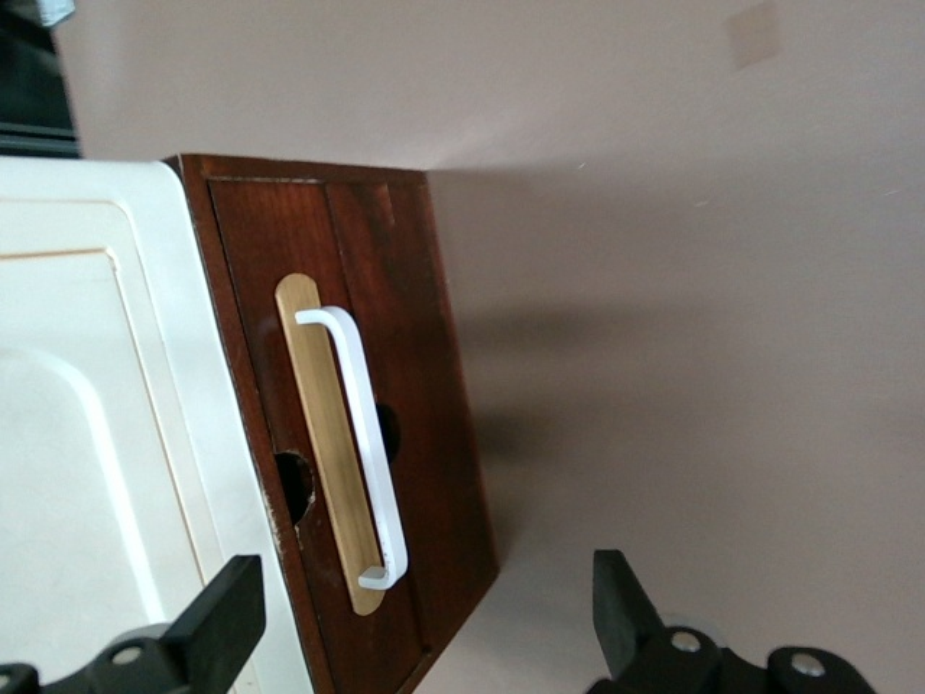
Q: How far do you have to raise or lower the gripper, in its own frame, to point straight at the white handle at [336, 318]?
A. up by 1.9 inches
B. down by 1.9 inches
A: A.
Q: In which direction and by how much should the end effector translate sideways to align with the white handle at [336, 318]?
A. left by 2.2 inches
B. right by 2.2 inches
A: A.
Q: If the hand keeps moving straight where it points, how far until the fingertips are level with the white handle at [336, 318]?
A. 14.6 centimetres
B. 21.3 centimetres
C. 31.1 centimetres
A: A.
